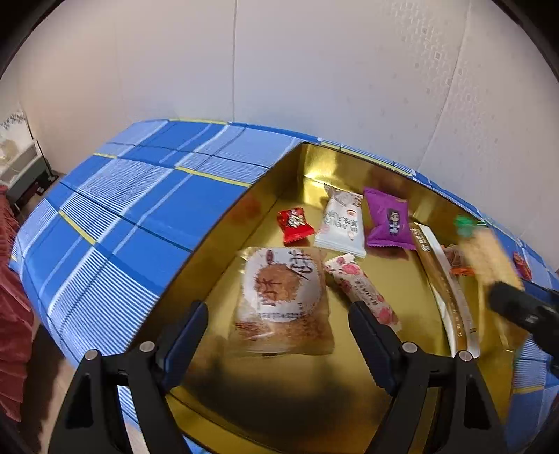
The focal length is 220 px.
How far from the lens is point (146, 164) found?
282mm

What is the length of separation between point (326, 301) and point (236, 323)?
0.064m

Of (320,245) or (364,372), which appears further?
(320,245)

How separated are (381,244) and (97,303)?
0.283 meters

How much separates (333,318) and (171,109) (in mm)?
552

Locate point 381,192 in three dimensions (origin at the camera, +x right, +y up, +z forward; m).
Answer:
(0.113, 0.054, 0.208)

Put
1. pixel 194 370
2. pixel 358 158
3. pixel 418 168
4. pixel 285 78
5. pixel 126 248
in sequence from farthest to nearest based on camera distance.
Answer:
pixel 418 168
pixel 285 78
pixel 358 158
pixel 126 248
pixel 194 370

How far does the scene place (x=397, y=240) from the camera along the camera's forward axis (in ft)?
0.630

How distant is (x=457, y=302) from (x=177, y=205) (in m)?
0.312

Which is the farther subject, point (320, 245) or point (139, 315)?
point (320, 245)

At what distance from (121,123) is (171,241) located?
62.3 cm

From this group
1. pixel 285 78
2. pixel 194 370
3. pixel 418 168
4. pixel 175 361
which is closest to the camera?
pixel 175 361

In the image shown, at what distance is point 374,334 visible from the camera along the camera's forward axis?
0.079 m

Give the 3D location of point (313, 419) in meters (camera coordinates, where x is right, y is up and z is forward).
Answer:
(0.024, -0.119, 0.106)

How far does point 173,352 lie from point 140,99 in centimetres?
63.8

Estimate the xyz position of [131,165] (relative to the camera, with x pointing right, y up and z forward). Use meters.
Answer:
(-0.245, 0.130, 0.282)

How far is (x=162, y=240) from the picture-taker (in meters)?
0.193

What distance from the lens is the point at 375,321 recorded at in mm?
87

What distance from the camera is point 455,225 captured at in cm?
20.2

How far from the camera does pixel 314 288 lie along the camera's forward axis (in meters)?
0.147

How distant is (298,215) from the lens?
0.650 feet

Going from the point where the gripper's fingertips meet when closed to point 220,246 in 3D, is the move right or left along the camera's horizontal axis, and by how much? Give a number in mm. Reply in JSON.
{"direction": "left", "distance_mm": 41}

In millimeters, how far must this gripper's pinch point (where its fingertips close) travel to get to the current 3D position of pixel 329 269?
62

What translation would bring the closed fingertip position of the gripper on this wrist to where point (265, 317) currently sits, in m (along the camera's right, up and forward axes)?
(-0.008, -0.014, 0.003)

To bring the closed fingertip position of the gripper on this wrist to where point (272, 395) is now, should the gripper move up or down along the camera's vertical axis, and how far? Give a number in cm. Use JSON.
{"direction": "down", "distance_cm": 6.7}

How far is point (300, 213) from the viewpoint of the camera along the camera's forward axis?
20.0 centimetres

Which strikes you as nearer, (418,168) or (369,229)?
(369,229)
